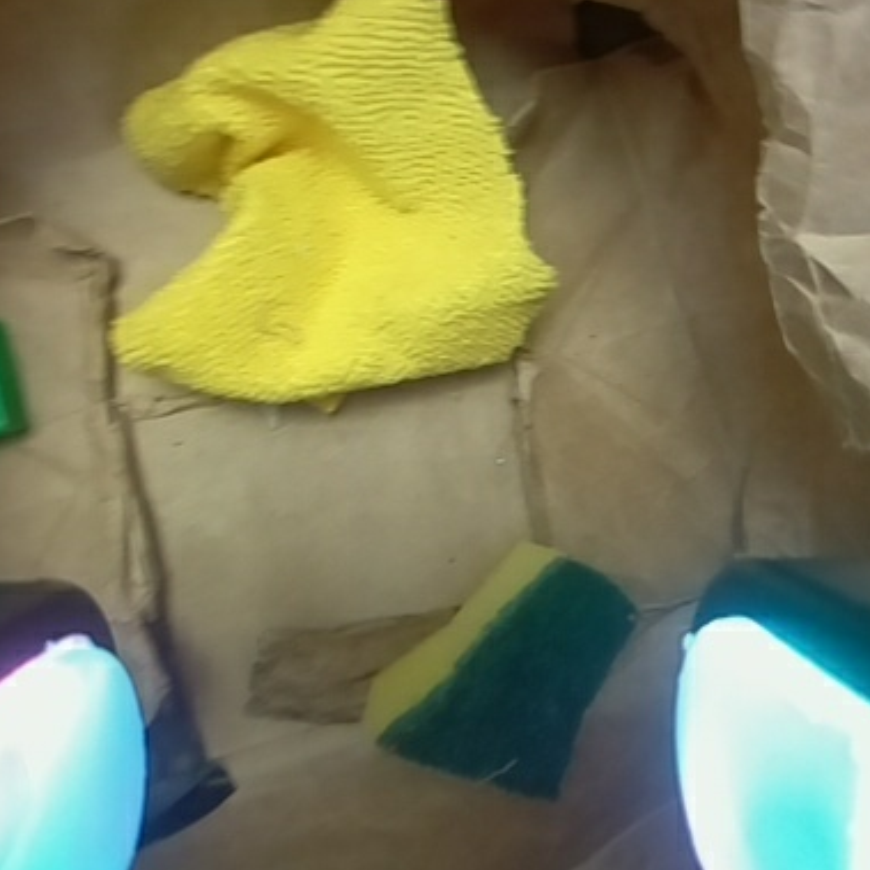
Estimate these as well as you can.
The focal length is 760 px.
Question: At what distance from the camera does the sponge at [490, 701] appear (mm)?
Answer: 162 mm

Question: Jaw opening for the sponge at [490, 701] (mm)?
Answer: 38 mm

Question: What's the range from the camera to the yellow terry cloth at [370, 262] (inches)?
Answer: 7.3 in

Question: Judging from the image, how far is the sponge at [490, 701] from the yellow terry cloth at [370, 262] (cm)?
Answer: 10.3 cm

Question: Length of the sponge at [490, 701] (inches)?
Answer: 2.1 in

